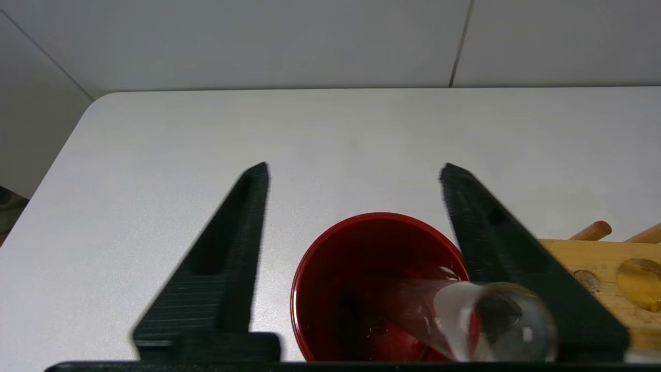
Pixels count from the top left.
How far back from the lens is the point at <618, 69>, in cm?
Close to 28.5 centimeters.
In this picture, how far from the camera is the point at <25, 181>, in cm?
67.5 centimeters from the camera.
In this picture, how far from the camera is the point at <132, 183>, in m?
About 0.313 meters.
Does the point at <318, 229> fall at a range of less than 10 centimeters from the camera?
No.
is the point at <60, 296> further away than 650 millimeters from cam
No.
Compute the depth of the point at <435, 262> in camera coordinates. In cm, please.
Approximately 16.8 centimeters.
